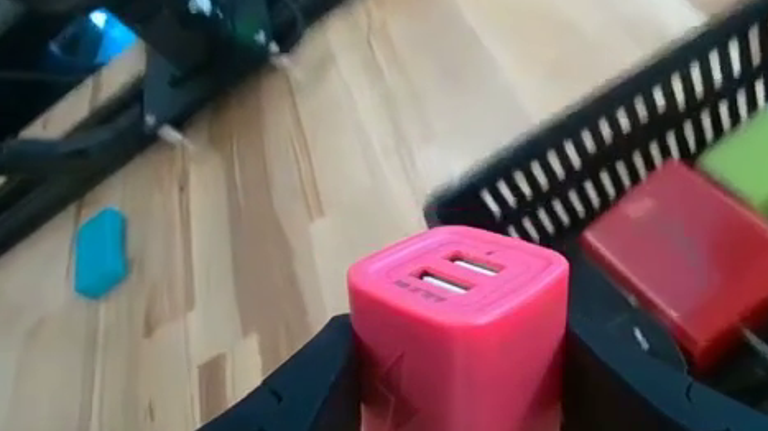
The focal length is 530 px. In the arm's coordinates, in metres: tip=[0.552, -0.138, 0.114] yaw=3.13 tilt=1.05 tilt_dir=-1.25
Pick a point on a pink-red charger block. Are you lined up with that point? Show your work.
Pink-red charger block: pixel (456, 351)
Where the gripper would land if lowered vertically: (471, 337)
Error right in the image ~ 0.008 m, after correcting for the viewing angle (in raw pixels, the point is left of the landing spot)
Error up in the image ~ -0.013 m
Image right, in the arm's axes = (cos(yaw), sin(yaw)) = (cos(3.13), sin(3.13)) = (-1.000, 0.012)
Image up, in the arm's axes = (-sin(yaw), cos(yaw)) = (-0.012, -1.000)
Move = error right * image right + error up * image up = 0.008 * (-1.000, 0.012) + (-0.013) * (-0.012, -1.000) = (-0.008, 0.013) m
New position = tip + move = (0.552, -0.138) + (-0.008, 0.013) = (0.544, -0.125) m
Distance to move = sqrt((-0.008)**2 + 0.013**2) = 0.015 m
Lined up (within 0.02 m)? 0.015 < 0.02, so yes
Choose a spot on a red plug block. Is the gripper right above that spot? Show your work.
Red plug block: pixel (691, 260)
Where the gripper would land if lowered vertically: (471, 337)
Error right in the image ~ 0.045 m
Error up in the image ~ 0.045 m
Image right, in the arm's axes = (cos(yaw), sin(yaw)) = (cos(3.13), sin(3.13)) = (-1.000, 0.012)
Image up, in the arm's axes = (-sin(yaw), cos(yaw)) = (-0.012, -1.000)
Move = error right * image right + error up * image up = 0.045 * (-1.000, 0.012) + 0.045 * (-0.012, -1.000) = (-0.046, -0.044) m
New position = tip + move = (0.552, -0.138) + (-0.046, -0.044) = (0.506, -0.182) m
Distance to move = sqrt((-0.046)**2 + (-0.044)**2) = 0.064 m
Lined up (within 0.02 m)? 0.064 >= 0.02, so no
